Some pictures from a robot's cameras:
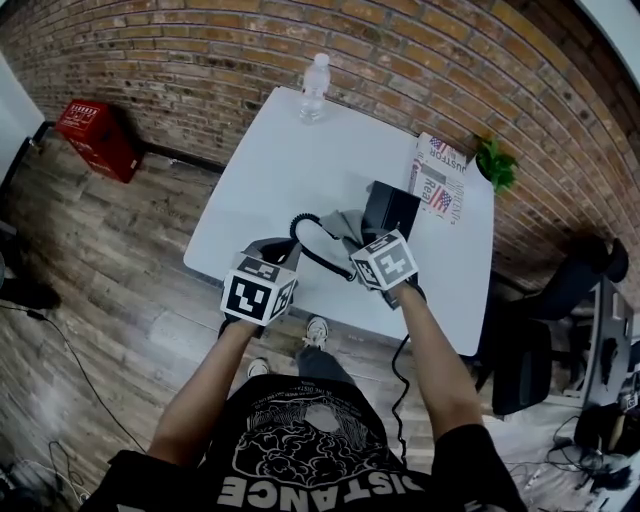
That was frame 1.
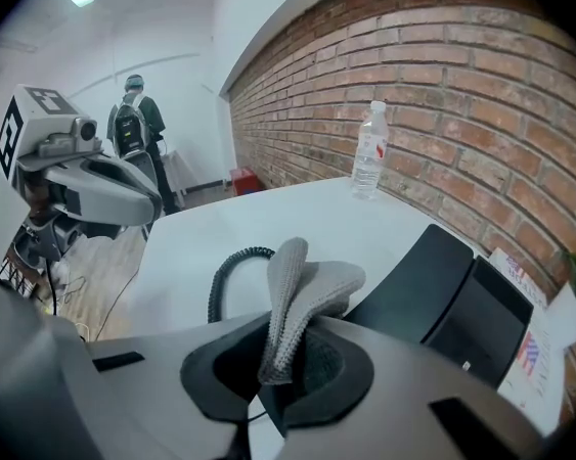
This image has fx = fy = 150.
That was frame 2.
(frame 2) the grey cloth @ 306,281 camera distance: 10.2 cm
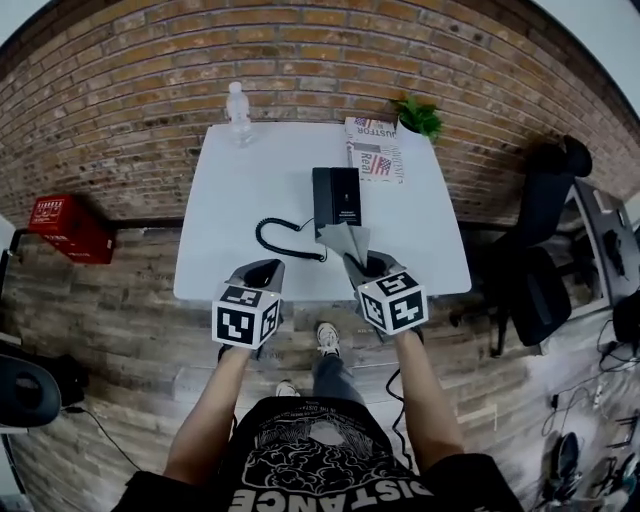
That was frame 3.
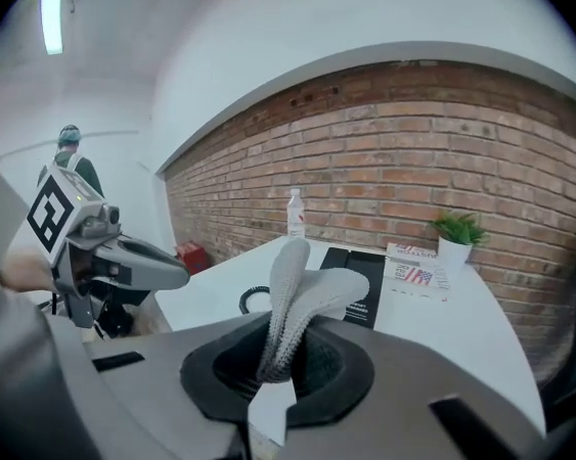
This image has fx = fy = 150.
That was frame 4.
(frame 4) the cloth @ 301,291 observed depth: 9.8 cm
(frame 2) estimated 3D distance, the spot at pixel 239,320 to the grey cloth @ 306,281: 5.0 cm
